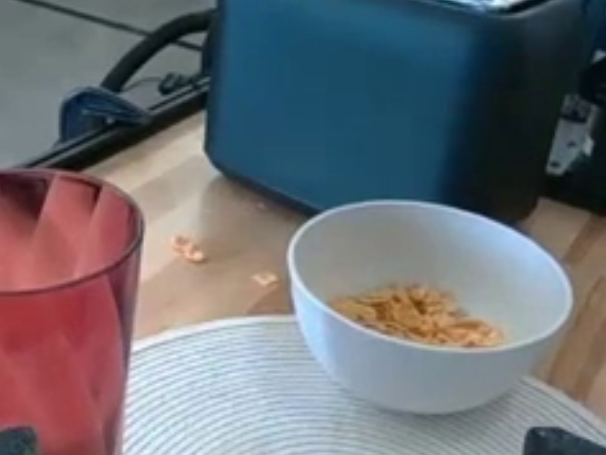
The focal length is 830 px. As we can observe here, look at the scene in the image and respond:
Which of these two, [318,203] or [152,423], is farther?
[318,203]

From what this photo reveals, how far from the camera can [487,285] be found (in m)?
0.499

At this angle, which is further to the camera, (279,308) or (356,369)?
(279,308)

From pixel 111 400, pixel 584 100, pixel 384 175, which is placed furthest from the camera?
pixel 584 100

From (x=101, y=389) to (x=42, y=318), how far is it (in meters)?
0.047

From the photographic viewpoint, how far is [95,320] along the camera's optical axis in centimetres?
27.0

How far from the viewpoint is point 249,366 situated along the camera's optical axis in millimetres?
471

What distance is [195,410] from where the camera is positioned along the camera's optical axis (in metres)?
0.434

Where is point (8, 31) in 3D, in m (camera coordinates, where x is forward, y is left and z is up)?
(3.734, 1.341, 0.885)

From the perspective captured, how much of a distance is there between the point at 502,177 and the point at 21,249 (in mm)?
335

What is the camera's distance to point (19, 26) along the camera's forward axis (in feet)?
12.405

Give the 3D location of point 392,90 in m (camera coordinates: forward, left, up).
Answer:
(0.539, -0.053, 0.084)

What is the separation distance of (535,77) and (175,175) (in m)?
0.287

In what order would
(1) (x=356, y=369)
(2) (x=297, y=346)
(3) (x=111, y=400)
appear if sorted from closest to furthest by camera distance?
(3) (x=111, y=400), (1) (x=356, y=369), (2) (x=297, y=346)

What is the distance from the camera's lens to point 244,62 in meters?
0.601

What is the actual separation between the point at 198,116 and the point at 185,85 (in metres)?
0.042

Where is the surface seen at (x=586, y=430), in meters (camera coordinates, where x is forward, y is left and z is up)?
(0.455, -0.151, -0.110)

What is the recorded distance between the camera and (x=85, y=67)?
134.40 inches

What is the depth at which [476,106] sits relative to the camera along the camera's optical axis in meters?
0.517

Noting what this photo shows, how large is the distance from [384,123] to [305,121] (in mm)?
62

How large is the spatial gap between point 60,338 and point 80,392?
0.095 ft

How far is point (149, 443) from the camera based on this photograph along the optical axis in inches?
16.08
